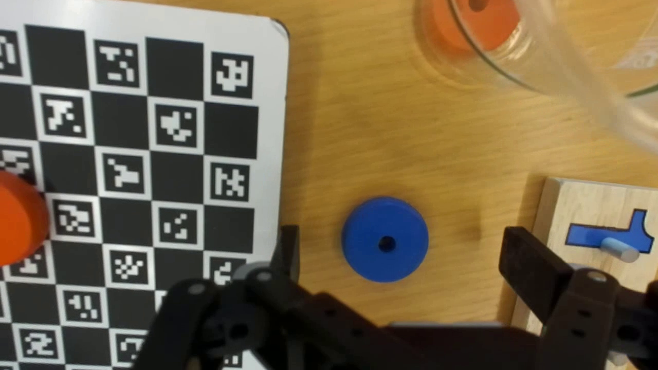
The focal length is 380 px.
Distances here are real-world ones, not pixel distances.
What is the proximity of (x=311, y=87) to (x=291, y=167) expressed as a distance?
0.035 metres

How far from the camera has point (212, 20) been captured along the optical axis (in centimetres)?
13.0

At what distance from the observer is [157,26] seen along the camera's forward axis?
130 mm

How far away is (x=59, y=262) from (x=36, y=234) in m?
0.018

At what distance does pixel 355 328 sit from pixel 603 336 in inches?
2.15

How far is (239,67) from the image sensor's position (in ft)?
0.443

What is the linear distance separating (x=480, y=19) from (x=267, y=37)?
3.15 inches

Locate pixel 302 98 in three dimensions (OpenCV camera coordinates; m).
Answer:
(-0.012, -0.037, 0.157)

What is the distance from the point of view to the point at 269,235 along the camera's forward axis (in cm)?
15.4

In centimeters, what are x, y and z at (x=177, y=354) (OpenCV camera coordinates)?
(-3.4, 3.7, 8.3)

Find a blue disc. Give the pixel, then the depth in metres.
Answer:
(386, 214), 0.160 metres

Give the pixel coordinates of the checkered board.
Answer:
[178, 225]

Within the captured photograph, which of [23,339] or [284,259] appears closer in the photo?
[284,259]

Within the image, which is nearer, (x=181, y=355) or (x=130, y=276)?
(x=181, y=355)

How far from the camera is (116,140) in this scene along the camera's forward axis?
0.462 feet

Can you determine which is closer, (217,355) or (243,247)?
(217,355)

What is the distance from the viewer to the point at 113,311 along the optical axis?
0.529ft

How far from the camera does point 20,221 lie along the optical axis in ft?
0.452

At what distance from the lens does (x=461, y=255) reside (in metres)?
0.176
